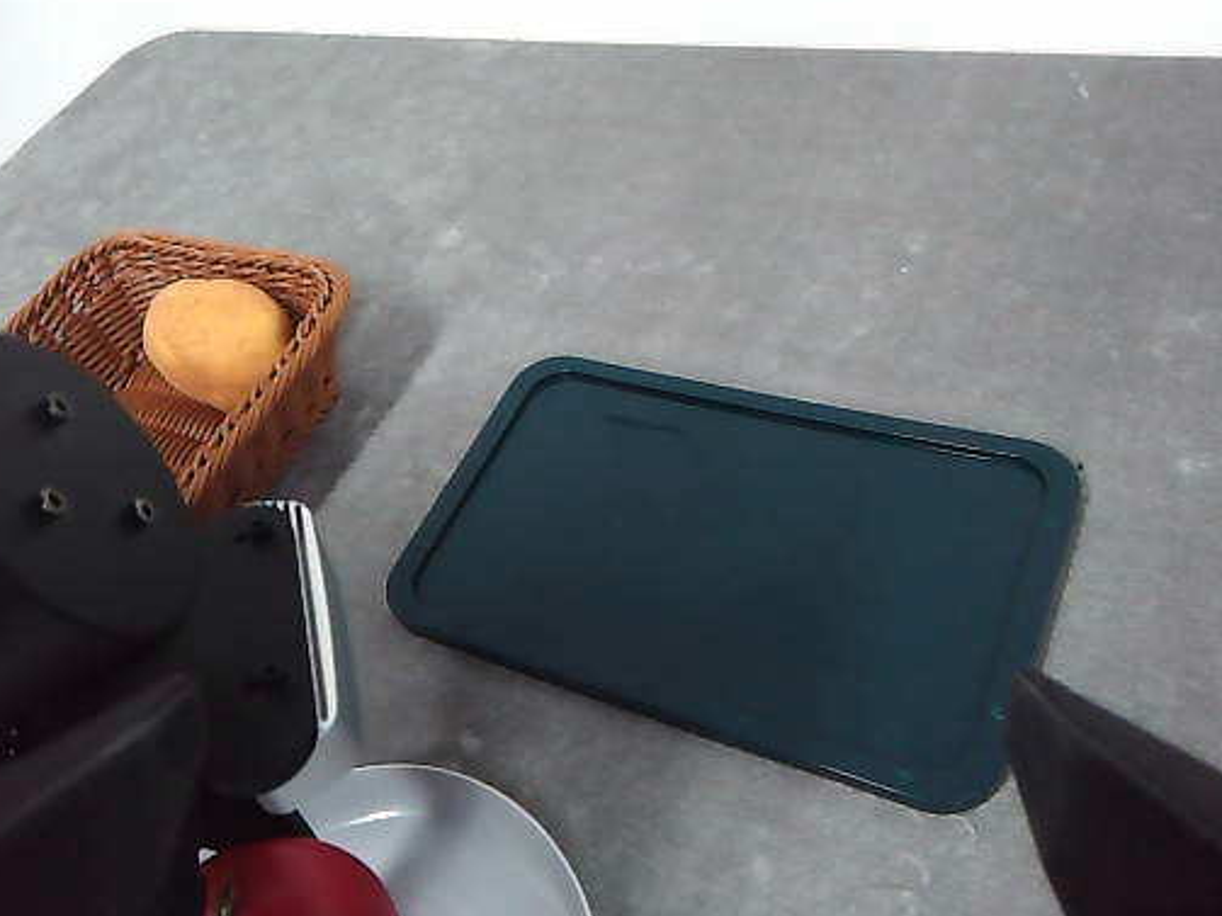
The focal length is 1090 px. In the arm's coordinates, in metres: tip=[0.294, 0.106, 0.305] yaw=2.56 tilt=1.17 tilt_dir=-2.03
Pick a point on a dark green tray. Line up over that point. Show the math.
Dark green tray: pixel (742, 572)
Where the gripper would land: below the image
Gap right in the image ≈ -0.014 m
Gap up in the image ≈ 0.220 m
Image right, in the arm's axes = (cos(yaw), sin(yaw)) = (cos(2.56), sin(2.56)) = (-0.836, 0.549)
Image up, in the arm's axes = (-sin(yaw), cos(yaw)) = (-0.549, -0.836)
Move = gap right × image right + gap up × image up = -0.014 × (-0.836, 0.549) + 0.220 × (-0.549, -0.836) = (-0.109, -0.192) m
New position = tip + move = (0.294, 0.106) + (-0.109, -0.192) = (0.185, -0.086) m
Distance to move = √((-0.109)² + (-0.192)²) = 0.221 m
Lined up already (within 0.02 m)? 0.221 ≥ 0.02, so no
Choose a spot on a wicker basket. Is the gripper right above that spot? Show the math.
Wicker basket: pixel (270, 377)
Where the gripper would land: below the image
Gap right in the image ≈ -0.218 m
Gap up in the image ≈ 0.324 m
Image right, in the arm's axes = (cos(yaw), sin(yaw)) = (cos(2.56), sin(2.56)) = (-0.836, 0.549)
Image up, in the arm's axes = (-sin(yaw), cos(yaw)) = (-0.549, -0.836)
Move = gap right × image right + gap up × image up = -0.218 × (-0.836, 0.549) + 0.324 × (-0.549, -0.836) = (0.004, -0.391) m
New position = tip + move = (0.294, 0.106) + (0.004, -0.391) = (0.298, -0.285) m
Distance to move = √(0.004² + (-0.391)²) = 0.391 m
Lined up (within 0.02 m)? 0.391 ≥ 0.02, so no
